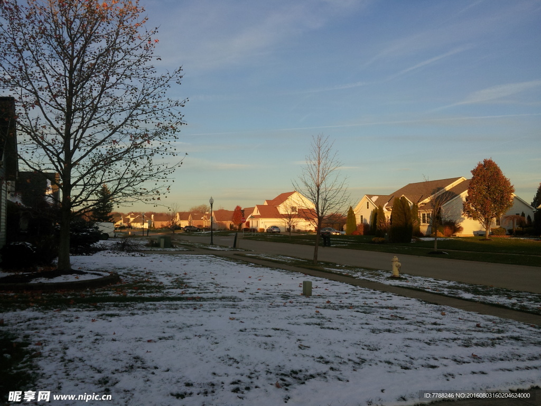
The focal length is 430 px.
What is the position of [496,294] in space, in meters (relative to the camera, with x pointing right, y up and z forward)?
(6.65, -2.70, 12.72)

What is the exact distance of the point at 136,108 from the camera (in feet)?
42.1

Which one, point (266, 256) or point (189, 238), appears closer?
point (266, 256)

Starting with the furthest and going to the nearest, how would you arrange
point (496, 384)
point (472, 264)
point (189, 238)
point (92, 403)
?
point (189, 238) > point (472, 264) > point (496, 384) > point (92, 403)

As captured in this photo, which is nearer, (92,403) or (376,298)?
(92,403)

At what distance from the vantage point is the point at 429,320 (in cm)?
895

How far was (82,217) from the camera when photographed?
20.4 m

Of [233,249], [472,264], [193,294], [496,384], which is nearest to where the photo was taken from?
[496,384]

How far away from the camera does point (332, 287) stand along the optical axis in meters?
13.4

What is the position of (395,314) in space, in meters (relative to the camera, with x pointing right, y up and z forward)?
(2.72, -2.44, 9.41)

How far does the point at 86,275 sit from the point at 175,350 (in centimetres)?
750

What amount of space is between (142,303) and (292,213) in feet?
201

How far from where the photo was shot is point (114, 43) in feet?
41.7

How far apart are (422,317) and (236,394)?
5628 millimetres

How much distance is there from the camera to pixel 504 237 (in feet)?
135

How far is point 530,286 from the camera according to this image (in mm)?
14711

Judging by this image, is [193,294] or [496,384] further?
[193,294]

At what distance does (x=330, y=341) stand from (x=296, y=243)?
3489 centimetres

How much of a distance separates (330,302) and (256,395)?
5923mm

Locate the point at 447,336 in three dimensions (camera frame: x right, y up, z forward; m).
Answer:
(3.15, -2.37, 7.68)

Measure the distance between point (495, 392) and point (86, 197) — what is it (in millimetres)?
11249

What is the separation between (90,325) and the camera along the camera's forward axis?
7.23m

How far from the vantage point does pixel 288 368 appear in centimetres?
574
